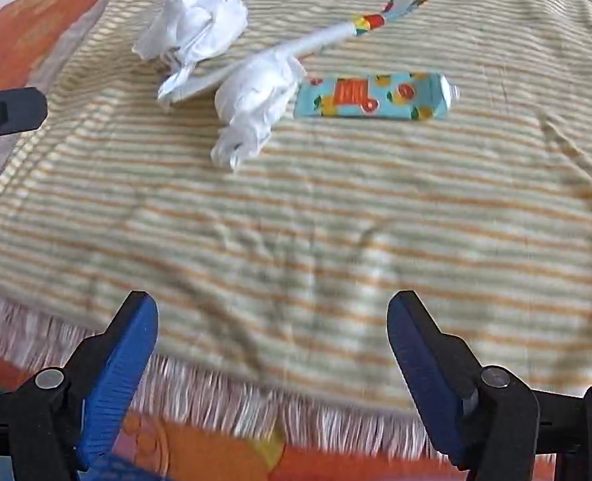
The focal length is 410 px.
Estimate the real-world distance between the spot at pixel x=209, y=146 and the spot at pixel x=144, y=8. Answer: 253mm
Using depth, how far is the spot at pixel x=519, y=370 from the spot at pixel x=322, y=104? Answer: 199mm
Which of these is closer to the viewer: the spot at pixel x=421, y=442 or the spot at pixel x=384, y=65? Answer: the spot at pixel x=421, y=442
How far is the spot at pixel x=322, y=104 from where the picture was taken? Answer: 256mm
